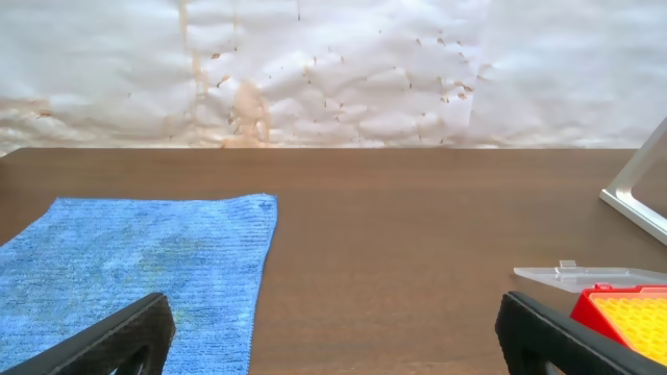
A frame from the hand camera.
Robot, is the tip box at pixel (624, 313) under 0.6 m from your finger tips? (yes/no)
yes

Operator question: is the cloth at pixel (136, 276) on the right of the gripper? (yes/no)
no

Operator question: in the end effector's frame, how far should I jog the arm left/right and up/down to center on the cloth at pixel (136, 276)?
0.201 m left and 0.152 m down

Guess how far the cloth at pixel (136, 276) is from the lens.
0.333 m

